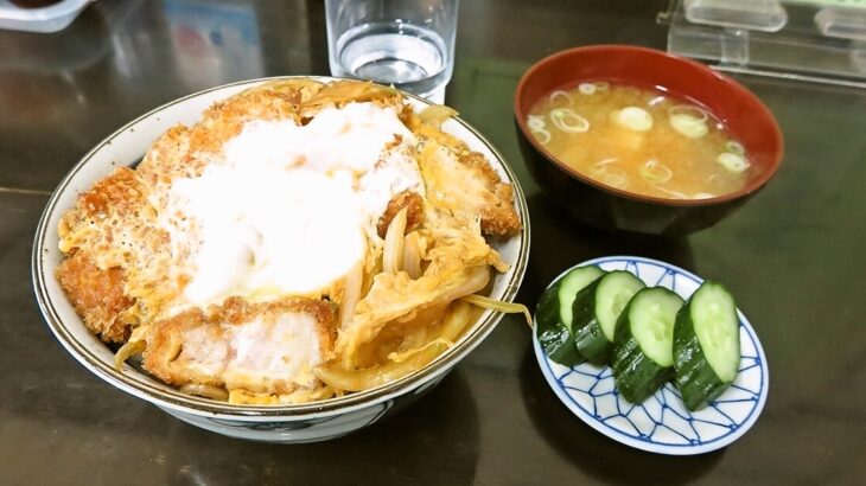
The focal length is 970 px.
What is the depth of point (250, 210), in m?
0.349
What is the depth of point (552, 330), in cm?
38.8
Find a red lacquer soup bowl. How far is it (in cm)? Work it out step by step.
Position in the image: (677, 85)
Edge pixels: (516, 116), (779, 157)
Span in pixels = √((779 − 516)² + (157 − 116)²) = 266 px
True span ≈ 12.3 cm
Depth = focal length × true span / span in pixels = 970 × 12.3 / 266 = 44.9 cm
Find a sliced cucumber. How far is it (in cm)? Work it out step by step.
Position in the image: (706, 345)
Edge pixels: (698, 409), (713, 282)
Span in pixels = √((713 − 698)² + (409 − 282)²) = 128 px
True span ≈ 4.8 cm
Depth = focal length × true span / span in pixels = 970 × 4.8 / 128 = 36.4 cm
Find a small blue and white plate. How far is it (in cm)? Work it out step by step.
Position in the image: (666, 403)
Edge pixels: (535, 349), (758, 413)
Span in pixels = √((758 − 535)² + (413 − 349)²) = 232 px
True span ≈ 9.0 cm
Depth = focal length × true span / span in pixels = 970 × 9.0 / 232 = 37.6 cm
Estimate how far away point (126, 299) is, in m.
0.341
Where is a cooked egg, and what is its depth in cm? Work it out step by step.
Position in the image: (287, 205)
Edge pixels: (180, 269), (411, 134)
Span in pixels = √((411 − 180)² + (269 − 134)²) = 268 px
True span ≈ 9.7 cm
Depth = focal length × true span / span in pixels = 970 × 9.7 / 268 = 35.1 cm
